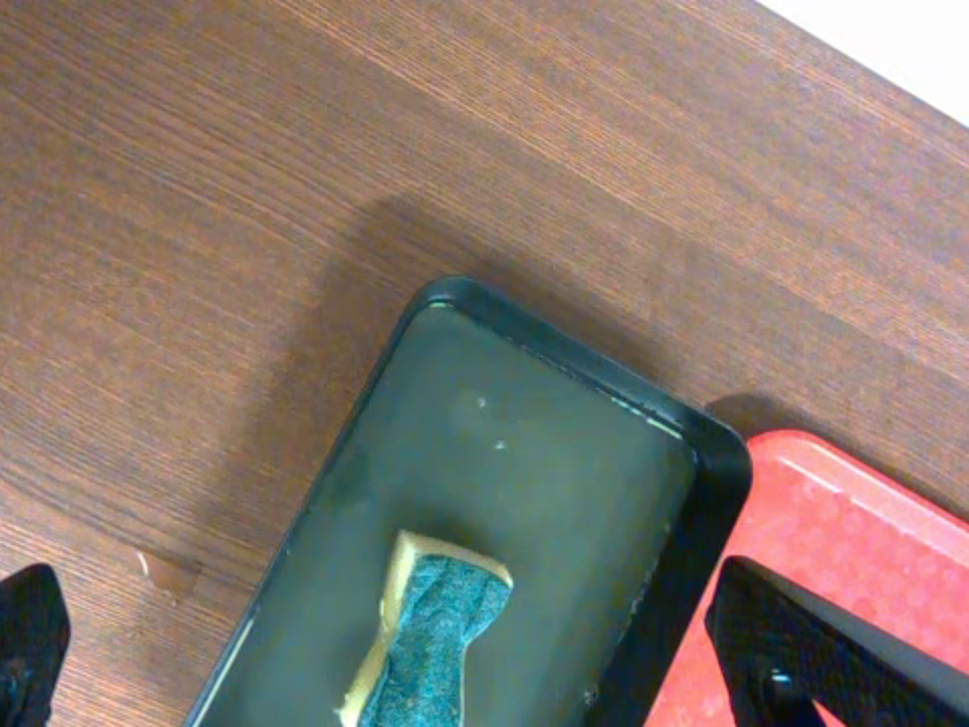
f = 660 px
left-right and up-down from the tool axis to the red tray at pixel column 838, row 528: Right by 24.8 centimetres, down by 16.8 centimetres.
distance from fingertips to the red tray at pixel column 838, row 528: 36.9 centimetres.
